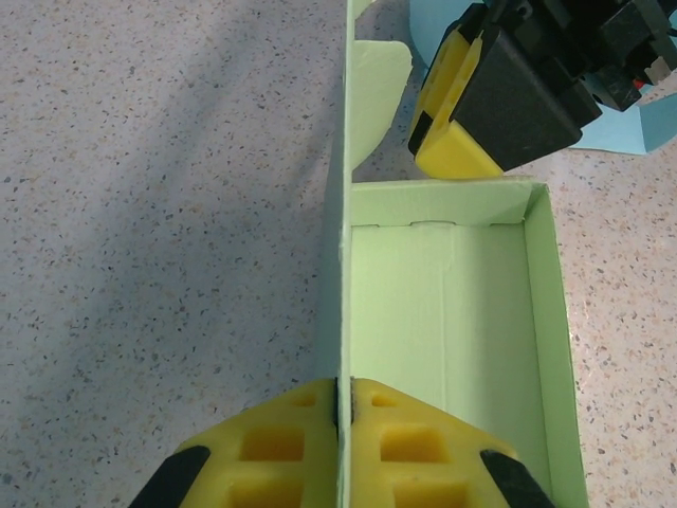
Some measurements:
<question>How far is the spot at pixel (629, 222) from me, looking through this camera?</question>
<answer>26.5 centimeters</answer>
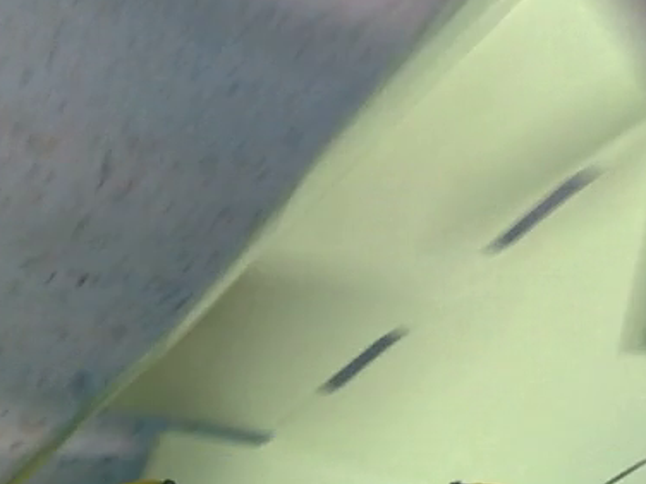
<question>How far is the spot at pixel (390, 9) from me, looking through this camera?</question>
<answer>31.9 centimeters</answer>
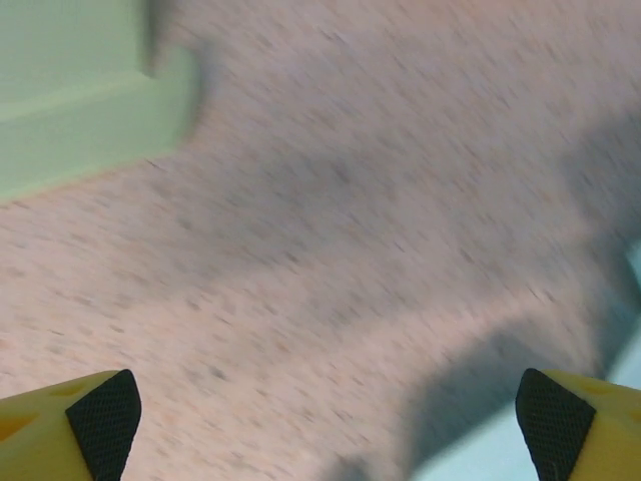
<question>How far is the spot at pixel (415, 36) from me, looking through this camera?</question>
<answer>19.0 centimeters</answer>
